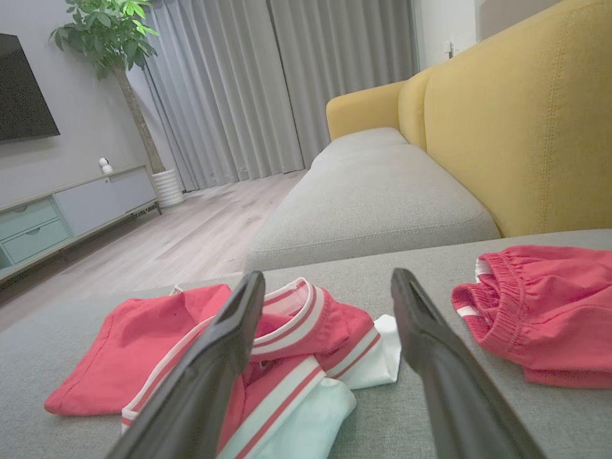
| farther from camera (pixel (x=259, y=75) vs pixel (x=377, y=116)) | pixel (x=259, y=75) |
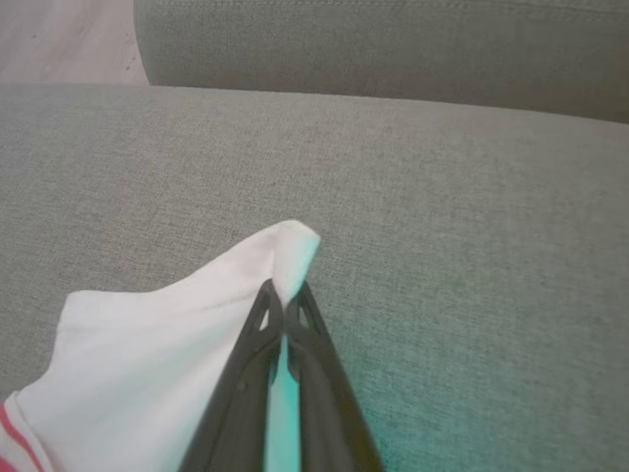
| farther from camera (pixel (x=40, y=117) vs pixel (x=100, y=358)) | pixel (x=40, y=117) |
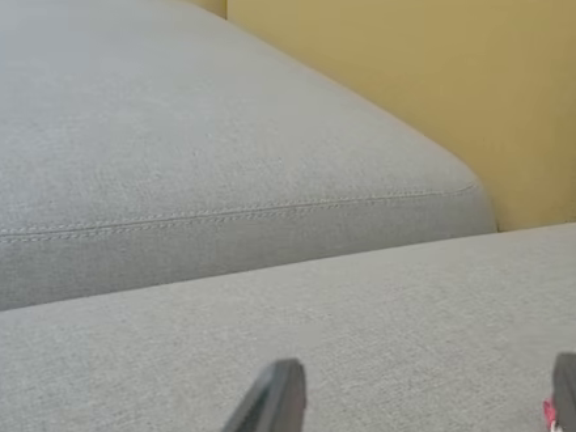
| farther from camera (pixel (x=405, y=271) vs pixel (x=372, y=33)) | pixel (x=372, y=33) |
